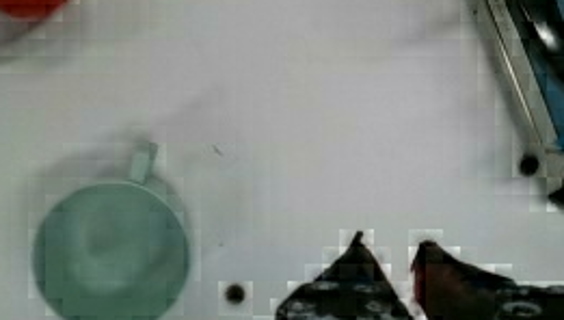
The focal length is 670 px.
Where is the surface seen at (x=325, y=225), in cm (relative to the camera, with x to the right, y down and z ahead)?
(2.9, 4.3, 43.4)

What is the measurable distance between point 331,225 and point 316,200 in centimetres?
2.0

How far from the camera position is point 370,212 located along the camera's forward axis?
17.09 inches

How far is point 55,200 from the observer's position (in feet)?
1.428

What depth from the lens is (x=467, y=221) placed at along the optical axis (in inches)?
17.11

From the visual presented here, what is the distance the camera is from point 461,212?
0.435 meters

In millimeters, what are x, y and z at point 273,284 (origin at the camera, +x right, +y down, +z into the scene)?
(-5, 82, 434)

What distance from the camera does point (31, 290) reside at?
43.6 centimetres

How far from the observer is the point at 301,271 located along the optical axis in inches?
17.07

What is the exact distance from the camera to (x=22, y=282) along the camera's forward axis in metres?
0.436

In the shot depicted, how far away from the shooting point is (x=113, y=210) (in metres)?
0.433

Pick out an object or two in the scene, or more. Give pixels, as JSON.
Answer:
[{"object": "table", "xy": [323, 63]}]
